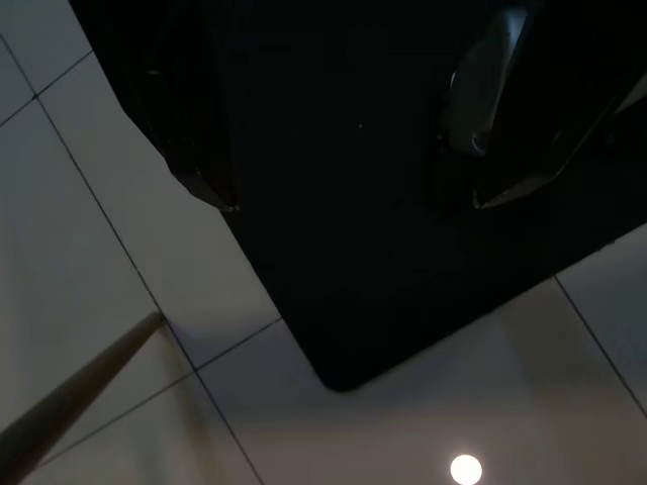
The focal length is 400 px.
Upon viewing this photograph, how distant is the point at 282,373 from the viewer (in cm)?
66.7

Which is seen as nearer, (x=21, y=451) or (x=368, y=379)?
(x=21, y=451)

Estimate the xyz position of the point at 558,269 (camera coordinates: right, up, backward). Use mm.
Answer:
(342, -26, -584)

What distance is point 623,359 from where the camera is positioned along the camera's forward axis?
1.889 ft

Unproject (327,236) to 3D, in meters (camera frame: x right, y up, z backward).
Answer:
(0.005, 0.023, -0.642)

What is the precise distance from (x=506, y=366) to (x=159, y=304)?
574 mm

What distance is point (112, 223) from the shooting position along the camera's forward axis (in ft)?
2.335

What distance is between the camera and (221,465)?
69.9 cm

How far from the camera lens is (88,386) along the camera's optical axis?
45.9 cm

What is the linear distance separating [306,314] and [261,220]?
16.9 centimetres

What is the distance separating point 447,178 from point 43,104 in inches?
28.50

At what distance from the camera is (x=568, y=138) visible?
0.252 feet

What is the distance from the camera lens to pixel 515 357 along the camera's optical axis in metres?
0.600

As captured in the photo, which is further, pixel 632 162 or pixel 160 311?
pixel 160 311

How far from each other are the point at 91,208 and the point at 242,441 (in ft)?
1.603

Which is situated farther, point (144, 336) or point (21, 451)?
point (144, 336)

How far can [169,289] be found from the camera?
0.695 m
